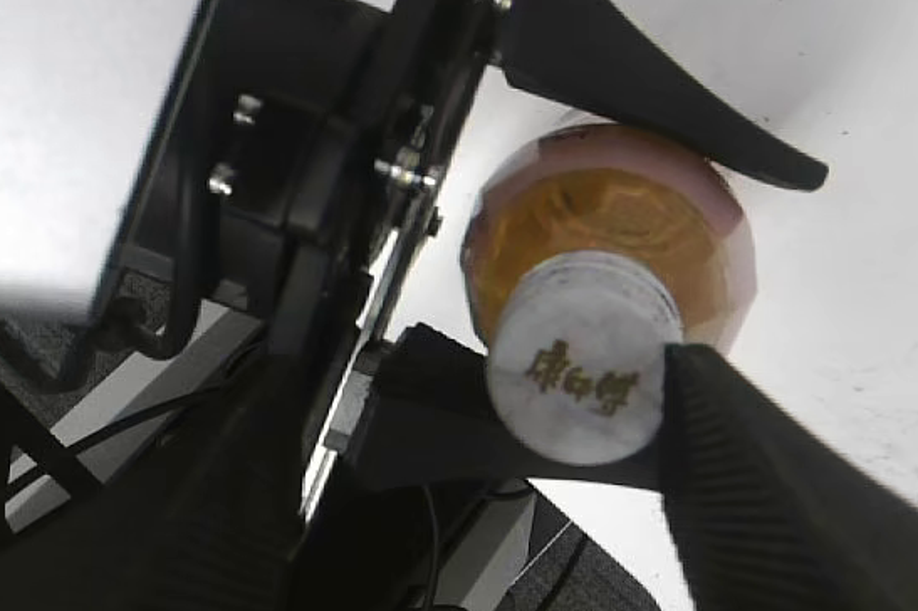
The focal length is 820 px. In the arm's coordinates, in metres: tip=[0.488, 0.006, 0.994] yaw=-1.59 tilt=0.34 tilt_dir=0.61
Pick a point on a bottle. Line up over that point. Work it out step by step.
Bottle: at (568, 281)
Going straight down, the gripper lands at: (492, 400)
Error right in the picture ≈ 0.012 m
Error up in the picture ≈ 0.018 m
Picture right, in the arm's axes = (cos(yaw), sin(yaw)) = (cos(-1.59), sin(-1.59)) = (-0.019, -1.000)
Picture up, in the arm's axes = (-sin(yaw), cos(yaw)) = (1.000, -0.019)
Move = error right × picture right + error up × picture up = 0.012 × (-0.019, -1.000) + 0.018 × (1.000, -0.019) = (0.018, -0.012) m
Target = tip + move = (0.488, 0.006) + (0.018, -0.012) = (0.506, -0.006) m
Length of the move = √(0.018² + (-0.012)²) = 0.022 m
Lined up before moving (within 0.02 m)? 0.022 ≥ 0.02, so no
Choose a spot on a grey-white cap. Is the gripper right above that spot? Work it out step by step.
Grey-white cap: at (586, 323)
Going straight down, the gripper lands at: (492, 400)
Error right in the picture ≈ 0.015 m
Error up in the picture ≈ 0.013 m
Picture right, in the arm's axes = (cos(yaw), sin(yaw)) = (cos(-1.59), sin(-1.59)) = (-0.019, -1.000)
Picture up, in the arm's axes = (-sin(yaw), cos(yaw)) = (1.000, -0.019)
Move = error right × picture right + error up × picture up = 0.015 × (-0.019, -1.000) + 0.013 × (1.000, -0.019) = (0.013, -0.015) m
Target = tip + move = (0.488, 0.006) + (0.013, -0.015) = (0.501, -0.009) m
Length of the move = √(0.013² + (-0.015)²) = 0.01985 m
Lined up (within 0.02 m)? 0.01985 < 0.02, so yes
